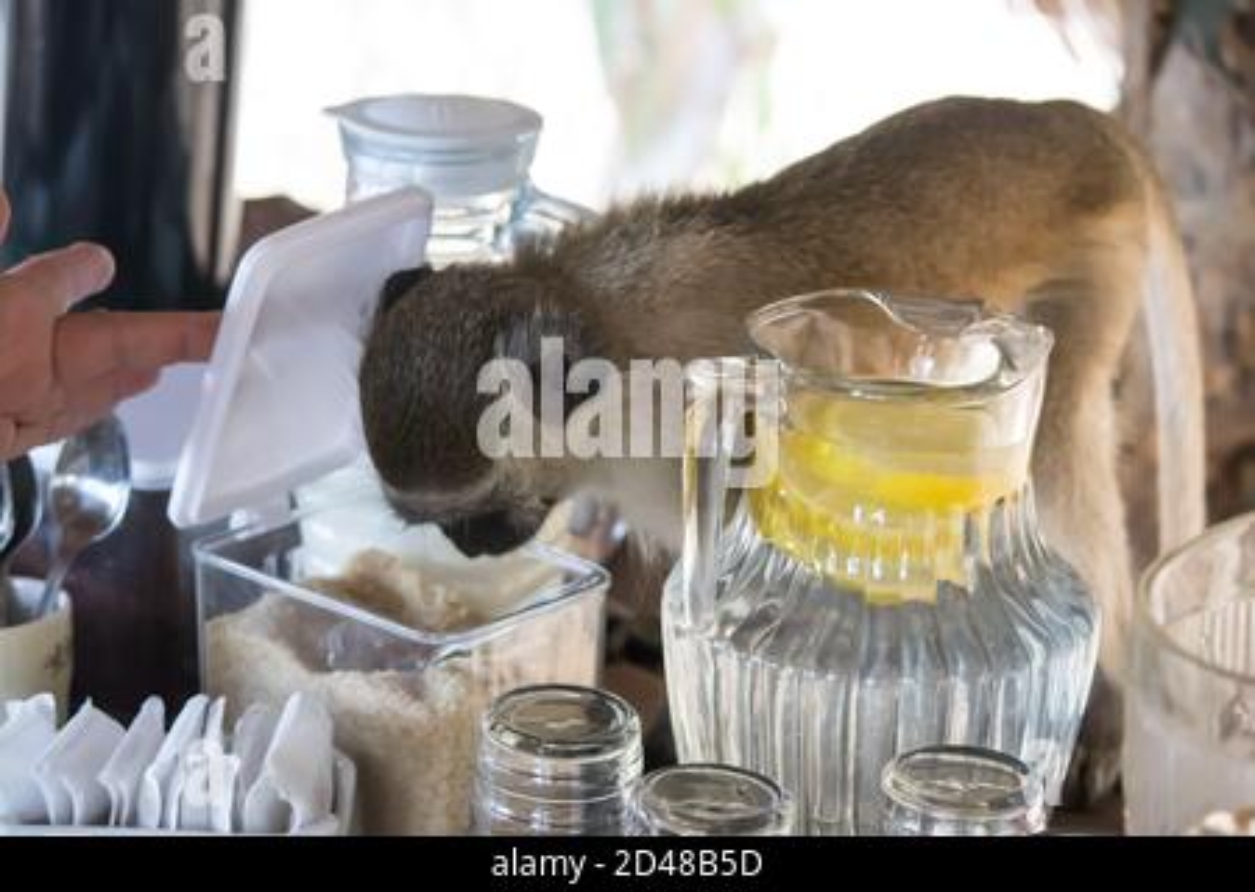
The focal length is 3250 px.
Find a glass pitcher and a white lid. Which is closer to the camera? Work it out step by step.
Glass pitcher: at (871, 556), depth ≈ 107.5 cm
White lid: at (294, 358), depth ≈ 124.0 cm
Comparison: 107.5 < 124.0
Closer: glass pitcher
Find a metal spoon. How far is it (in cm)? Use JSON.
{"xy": [85, 497], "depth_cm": 128.4}
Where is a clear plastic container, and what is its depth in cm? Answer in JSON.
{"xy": [394, 656], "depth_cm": 119.8}
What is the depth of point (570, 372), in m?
1.336
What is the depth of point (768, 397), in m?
1.087
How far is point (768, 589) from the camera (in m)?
1.096
